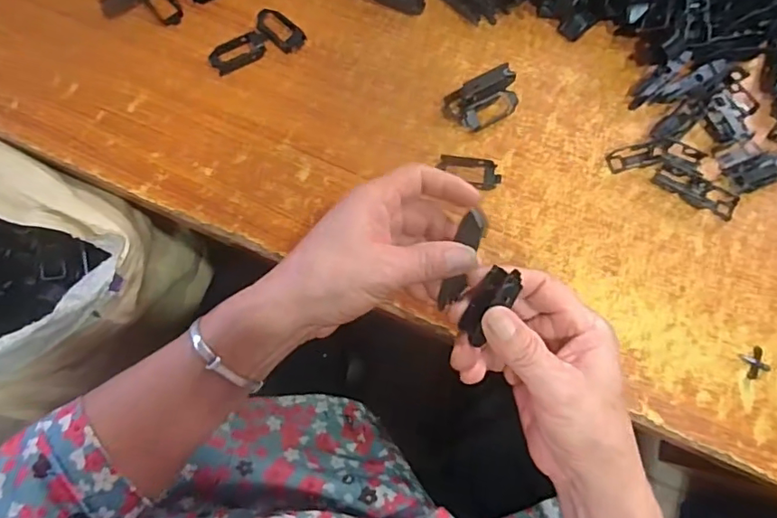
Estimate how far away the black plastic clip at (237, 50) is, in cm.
45.5
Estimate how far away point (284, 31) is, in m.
0.460
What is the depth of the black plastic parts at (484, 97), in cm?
43.0
